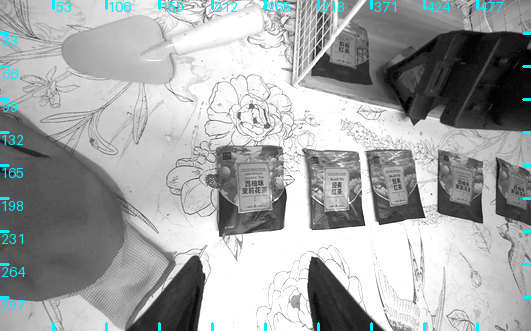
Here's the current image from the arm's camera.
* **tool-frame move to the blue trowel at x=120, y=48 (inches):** left 5.5, up 3.9, forward 6.2
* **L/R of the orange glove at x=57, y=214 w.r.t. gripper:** left
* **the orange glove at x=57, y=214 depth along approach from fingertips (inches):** 2.4
